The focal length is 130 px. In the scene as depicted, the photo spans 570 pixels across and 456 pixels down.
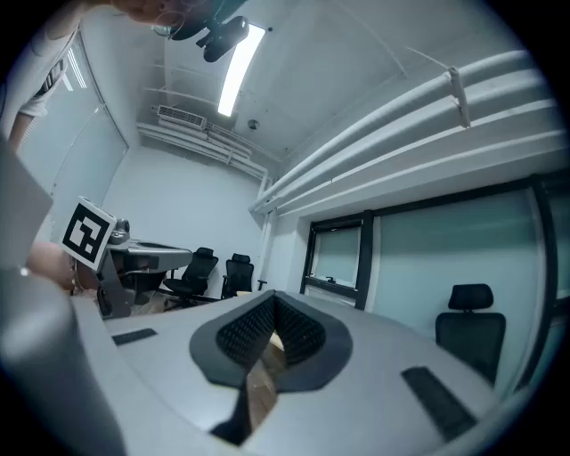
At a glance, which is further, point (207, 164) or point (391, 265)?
point (207, 164)

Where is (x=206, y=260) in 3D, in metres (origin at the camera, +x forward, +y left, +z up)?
(2.001, 1.221, -0.548)

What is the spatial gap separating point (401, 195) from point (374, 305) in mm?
1038

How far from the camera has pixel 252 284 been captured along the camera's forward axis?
2.283 meters

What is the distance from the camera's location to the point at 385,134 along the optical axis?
2.170 feet

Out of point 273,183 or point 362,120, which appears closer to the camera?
point 362,120

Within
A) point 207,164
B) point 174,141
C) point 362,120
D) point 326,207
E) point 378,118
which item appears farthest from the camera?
point 207,164

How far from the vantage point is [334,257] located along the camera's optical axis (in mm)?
1628

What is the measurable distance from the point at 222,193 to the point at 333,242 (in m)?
2.169

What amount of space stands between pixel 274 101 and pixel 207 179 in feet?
5.956

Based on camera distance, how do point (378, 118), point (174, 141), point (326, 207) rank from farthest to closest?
point (174, 141) → point (326, 207) → point (378, 118)

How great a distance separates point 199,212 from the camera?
7.289 feet

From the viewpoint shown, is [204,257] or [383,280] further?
[204,257]

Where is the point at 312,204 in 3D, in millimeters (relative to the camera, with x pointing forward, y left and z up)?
(1807, -433, 313)

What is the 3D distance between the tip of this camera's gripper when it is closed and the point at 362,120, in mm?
1039

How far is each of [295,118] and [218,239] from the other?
242.7cm

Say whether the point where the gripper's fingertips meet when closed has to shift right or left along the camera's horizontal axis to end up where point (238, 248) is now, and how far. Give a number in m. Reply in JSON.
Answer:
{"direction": "left", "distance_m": 0.799}

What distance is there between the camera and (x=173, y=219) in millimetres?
1981

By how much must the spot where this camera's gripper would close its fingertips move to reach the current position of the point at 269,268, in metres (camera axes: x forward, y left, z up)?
(2.215, 0.195, -0.686)

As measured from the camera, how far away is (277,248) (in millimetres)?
2272

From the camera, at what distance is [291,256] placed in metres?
1.849

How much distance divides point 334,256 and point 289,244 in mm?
665

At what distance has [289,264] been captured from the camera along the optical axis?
1.855 metres

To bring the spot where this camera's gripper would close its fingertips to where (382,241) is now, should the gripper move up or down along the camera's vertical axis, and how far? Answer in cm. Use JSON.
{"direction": "down", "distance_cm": 9.5}

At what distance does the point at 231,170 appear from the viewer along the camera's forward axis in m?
2.588

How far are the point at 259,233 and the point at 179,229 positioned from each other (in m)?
1.507

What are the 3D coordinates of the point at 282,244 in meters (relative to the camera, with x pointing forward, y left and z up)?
(2.167, -0.032, -0.284)
